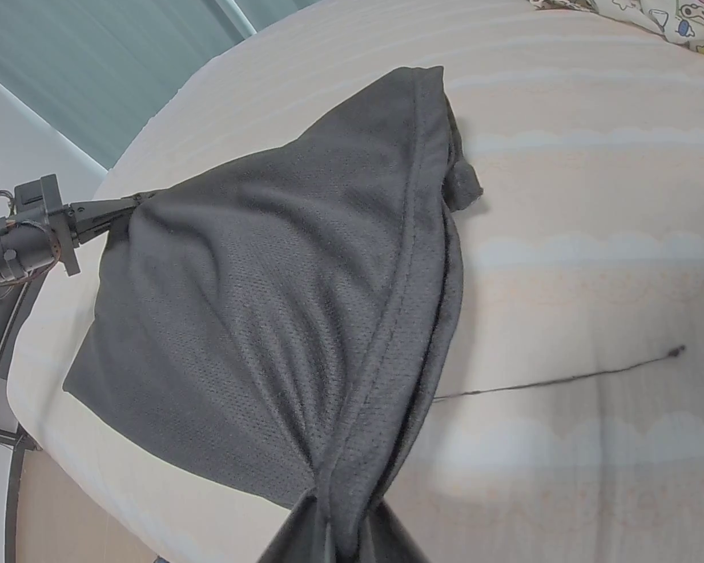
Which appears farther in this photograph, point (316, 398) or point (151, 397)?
point (151, 397)

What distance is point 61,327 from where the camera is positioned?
0.984ft

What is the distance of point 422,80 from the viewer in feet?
0.44

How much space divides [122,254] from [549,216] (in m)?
0.30

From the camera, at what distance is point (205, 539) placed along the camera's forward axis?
9.3cm

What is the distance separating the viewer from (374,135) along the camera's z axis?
0.15 m

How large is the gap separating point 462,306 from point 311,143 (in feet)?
0.39

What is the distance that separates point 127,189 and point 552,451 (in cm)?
68.2

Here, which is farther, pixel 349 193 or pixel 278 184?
pixel 278 184

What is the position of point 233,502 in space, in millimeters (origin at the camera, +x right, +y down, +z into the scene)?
(-51, 93, 98)

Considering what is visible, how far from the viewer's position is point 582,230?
11.0 centimetres

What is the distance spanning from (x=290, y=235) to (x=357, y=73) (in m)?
0.24

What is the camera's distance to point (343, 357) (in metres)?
0.10

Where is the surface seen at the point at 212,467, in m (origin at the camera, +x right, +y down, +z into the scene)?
(-0.063, 0.081, 0.106)

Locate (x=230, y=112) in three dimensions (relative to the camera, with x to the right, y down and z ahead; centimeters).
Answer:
(-17.1, -25.3, 39.3)

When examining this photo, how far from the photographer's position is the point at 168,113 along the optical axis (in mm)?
752

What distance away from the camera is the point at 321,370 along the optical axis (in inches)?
4.15

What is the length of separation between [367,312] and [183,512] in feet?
0.44

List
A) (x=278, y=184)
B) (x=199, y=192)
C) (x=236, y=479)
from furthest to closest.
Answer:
(x=199, y=192)
(x=278, y=184)
(x=236, y=479)

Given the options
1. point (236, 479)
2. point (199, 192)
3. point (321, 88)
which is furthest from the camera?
point (321, 88)

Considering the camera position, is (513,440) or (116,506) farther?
(116,506)

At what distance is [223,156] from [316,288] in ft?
0.86

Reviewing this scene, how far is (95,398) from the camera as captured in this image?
0.16 meters
